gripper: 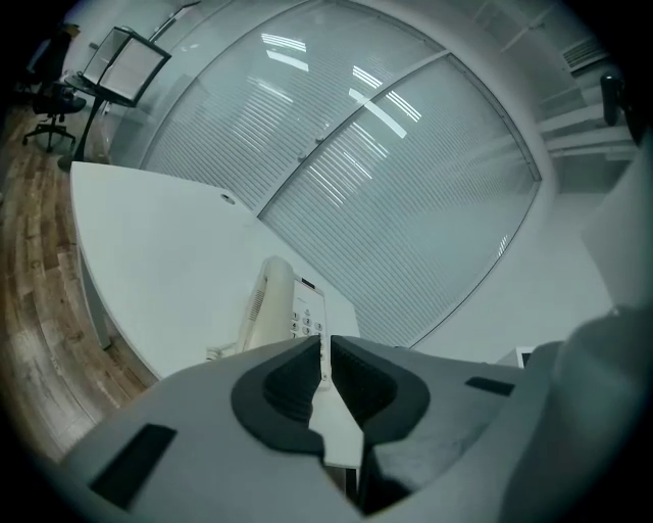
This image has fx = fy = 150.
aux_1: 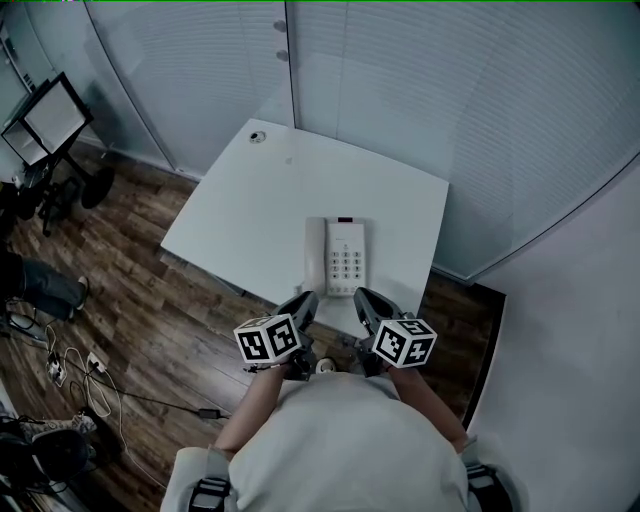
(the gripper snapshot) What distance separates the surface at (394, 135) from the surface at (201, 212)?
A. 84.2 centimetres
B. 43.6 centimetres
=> A
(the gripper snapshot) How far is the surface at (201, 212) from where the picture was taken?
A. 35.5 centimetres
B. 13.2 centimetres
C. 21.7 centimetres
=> A
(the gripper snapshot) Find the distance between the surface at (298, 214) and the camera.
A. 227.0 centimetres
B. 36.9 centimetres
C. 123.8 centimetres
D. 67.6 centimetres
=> D
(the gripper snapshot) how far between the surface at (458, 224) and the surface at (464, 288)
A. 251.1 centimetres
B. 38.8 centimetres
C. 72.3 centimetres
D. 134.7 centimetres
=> B
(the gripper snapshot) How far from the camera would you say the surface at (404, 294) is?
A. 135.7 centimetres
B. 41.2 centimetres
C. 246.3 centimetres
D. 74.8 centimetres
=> D
